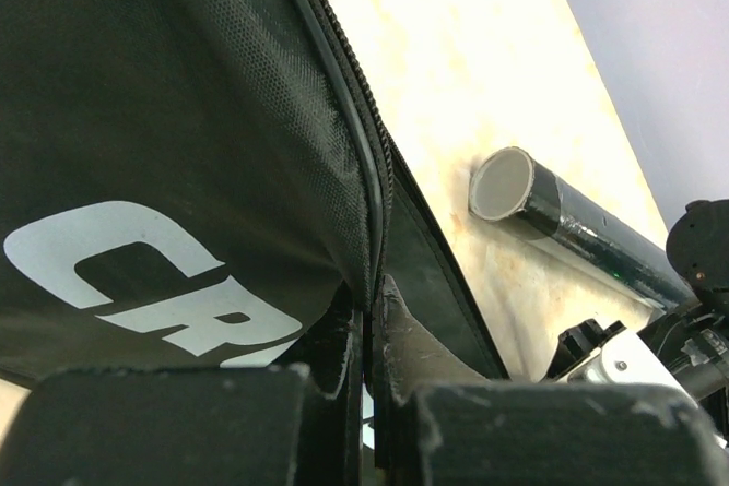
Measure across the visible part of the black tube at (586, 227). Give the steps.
True size ≈ 6.1 cm
Endpoints: (568, 263), (598, 206)
Apparent size = √((598 − 568)² + (263 − 206)²) = 64 px
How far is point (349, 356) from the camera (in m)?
0.085
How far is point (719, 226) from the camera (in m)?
0.270
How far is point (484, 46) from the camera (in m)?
0.500
